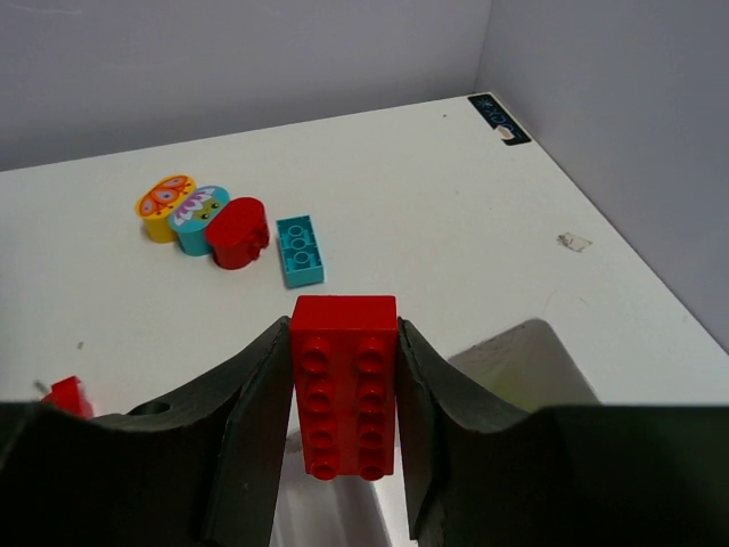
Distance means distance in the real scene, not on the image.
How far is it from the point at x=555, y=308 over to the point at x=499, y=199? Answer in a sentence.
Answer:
The Euclidean distance from the point at x=555, y=308 to the point at x=499, y=199 measures 13.6 centimetres.
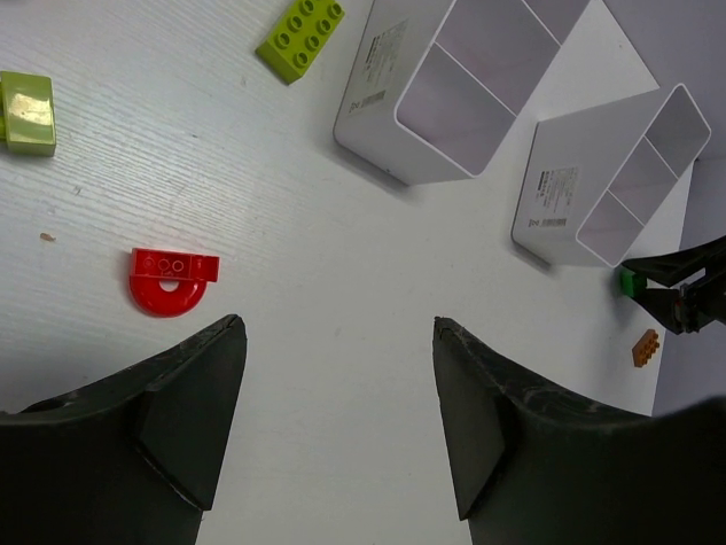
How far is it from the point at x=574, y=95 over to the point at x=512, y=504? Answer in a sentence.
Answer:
The Euclidean distance from the point at x=574, y=95 to the point at x=512, y=504 measures 58.2 centimetres.
